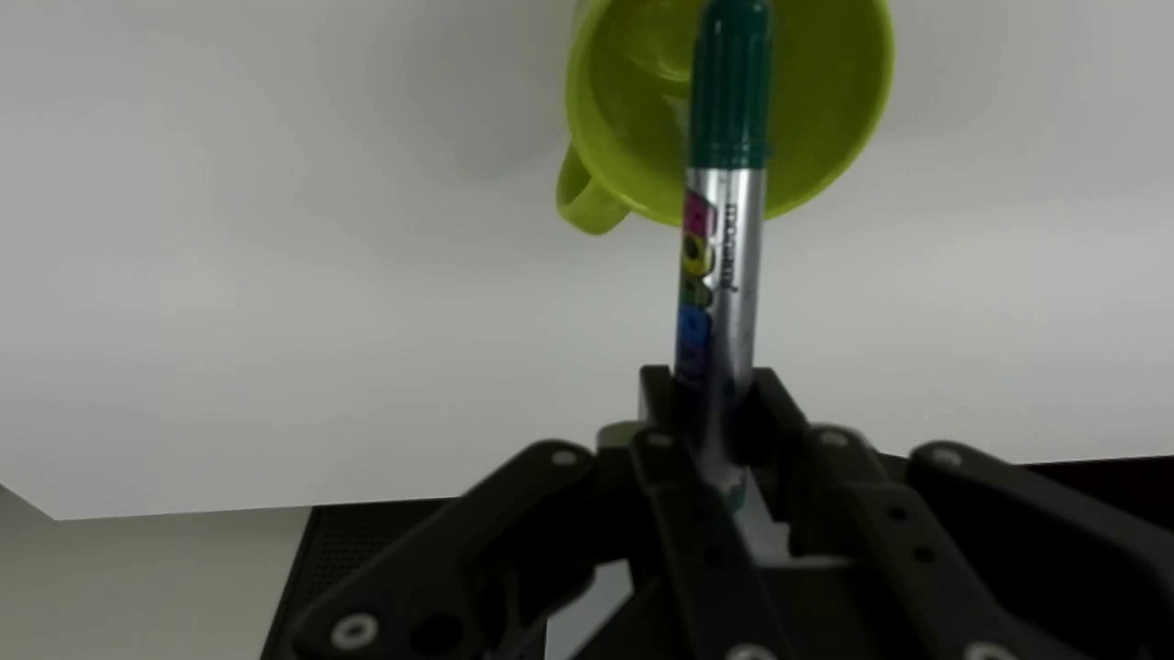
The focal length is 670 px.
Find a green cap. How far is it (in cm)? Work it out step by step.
Location: (736, 30)
Endpoints: (691, 82), (769, 85)
Apparent span = √((769 − 691)² + (85 − 82)²) = 78 px
Actual span ≈ 1.6 cm
Depth = focal length × actual span ÷ apparent span = 670 × 1.6 ÷ 78 = 13.7 cm
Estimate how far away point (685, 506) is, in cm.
9.9
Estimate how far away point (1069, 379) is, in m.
0.414
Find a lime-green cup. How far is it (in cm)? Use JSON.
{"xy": [621, 177], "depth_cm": 20.9}
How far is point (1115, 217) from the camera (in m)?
0.323
